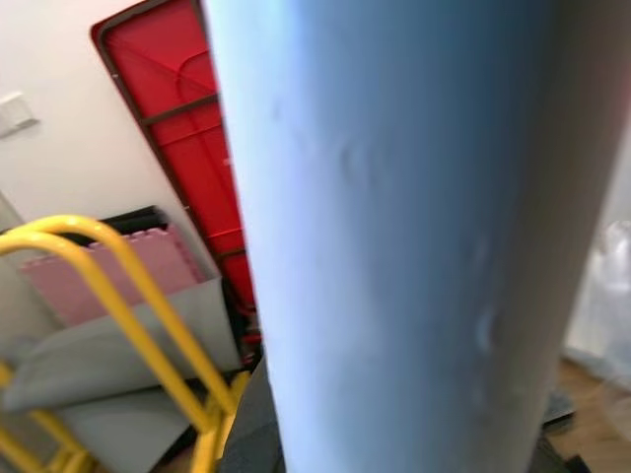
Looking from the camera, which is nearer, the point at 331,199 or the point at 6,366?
the point at 331,199

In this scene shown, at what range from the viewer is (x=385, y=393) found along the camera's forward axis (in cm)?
5.1

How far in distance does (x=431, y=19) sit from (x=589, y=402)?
3.386ft

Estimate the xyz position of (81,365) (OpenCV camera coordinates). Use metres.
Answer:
(-0.541, 0.310, 0.911)

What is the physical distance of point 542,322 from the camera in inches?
2.48

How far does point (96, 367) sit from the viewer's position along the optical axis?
0.91 metres

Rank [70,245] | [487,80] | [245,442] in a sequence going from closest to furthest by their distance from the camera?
1. [487,80]
2. [245,442]
3. [70,245]

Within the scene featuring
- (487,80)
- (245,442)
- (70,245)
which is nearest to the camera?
(487,80)

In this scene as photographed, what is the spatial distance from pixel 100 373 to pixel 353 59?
3.475 ft

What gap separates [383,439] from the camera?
5.4 cm

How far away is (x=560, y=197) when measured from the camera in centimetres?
5.0

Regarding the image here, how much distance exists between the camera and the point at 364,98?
0.130ft

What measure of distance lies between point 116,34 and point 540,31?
97.6 centimetres

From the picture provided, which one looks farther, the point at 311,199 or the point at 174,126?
the point at 174,126

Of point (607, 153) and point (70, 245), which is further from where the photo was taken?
point (70, 245)

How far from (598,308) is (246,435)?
38.47 inches

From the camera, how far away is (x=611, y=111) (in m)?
0.06

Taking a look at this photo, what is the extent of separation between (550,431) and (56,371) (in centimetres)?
107.9

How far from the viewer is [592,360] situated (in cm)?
83.7

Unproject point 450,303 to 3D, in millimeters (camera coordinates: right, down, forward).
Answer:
(16, 8, 46)

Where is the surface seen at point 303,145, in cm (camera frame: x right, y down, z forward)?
(-0.1, -0.9, 4.5)

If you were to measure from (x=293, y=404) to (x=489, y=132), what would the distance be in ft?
0.15

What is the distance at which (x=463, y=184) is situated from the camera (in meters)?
0.04
